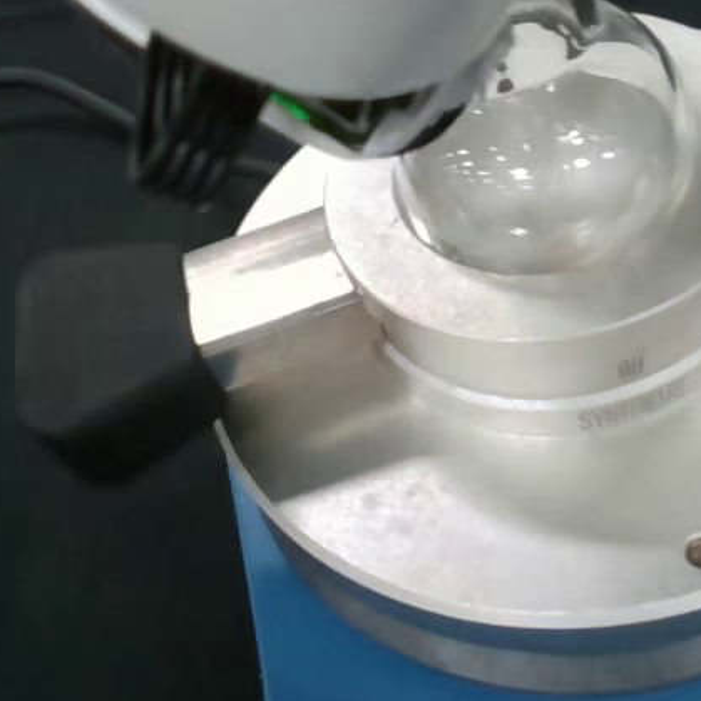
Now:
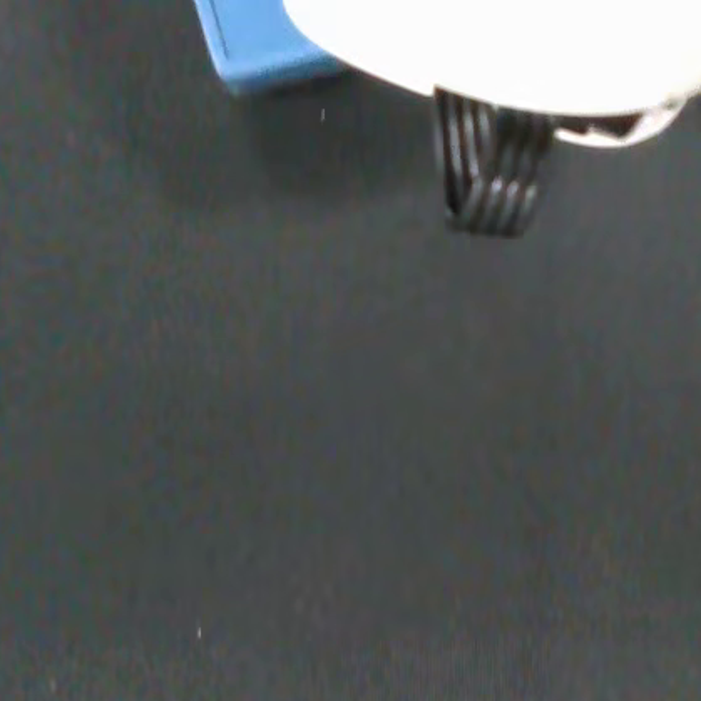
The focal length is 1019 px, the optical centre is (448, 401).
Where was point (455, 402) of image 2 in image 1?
out of view
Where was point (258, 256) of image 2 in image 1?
out of view
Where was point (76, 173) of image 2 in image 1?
out of view
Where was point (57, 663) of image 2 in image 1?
out of view
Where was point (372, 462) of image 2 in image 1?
out of view
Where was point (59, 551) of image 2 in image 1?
out of view
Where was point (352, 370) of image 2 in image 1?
out of view
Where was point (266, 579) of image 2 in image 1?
out of view
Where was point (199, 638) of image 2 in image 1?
out of view
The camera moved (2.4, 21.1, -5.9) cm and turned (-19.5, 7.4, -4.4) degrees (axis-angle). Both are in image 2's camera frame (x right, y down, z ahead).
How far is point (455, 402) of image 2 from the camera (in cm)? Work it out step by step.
Match in image 1: out of view, so can't triangulate
Estimated depth ≈ 27.4 cm
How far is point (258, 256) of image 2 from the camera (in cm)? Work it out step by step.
Match in image 1: out of view, so can't triangulate
Estimated depth ≈ 28.6 cm
